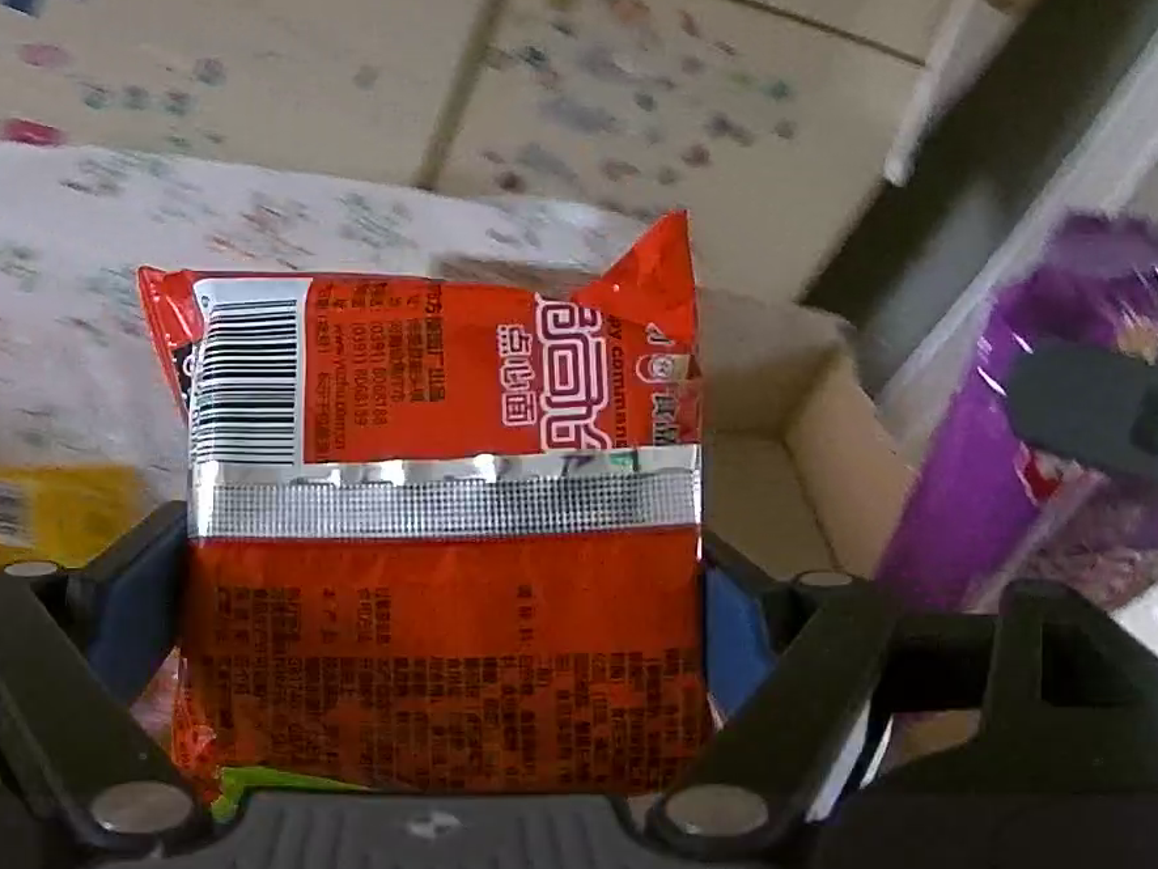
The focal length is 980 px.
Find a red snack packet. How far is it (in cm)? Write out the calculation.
Pixel: (446, 486)
Edges: (194, 536), (696, 499)
Size in pixels = √((696 − 194)² + (536 − 499)²) = 503 px
Actual size ≈ 6.9 cm
Distance = focal length × actual size ÷ size in pixels = 980 × 6.9 ÷ 503 = 13.4 cm
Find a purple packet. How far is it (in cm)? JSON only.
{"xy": [1129, 284], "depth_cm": 12.7}
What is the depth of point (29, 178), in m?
0.400
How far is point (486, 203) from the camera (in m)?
0.480
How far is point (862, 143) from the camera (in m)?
0.500
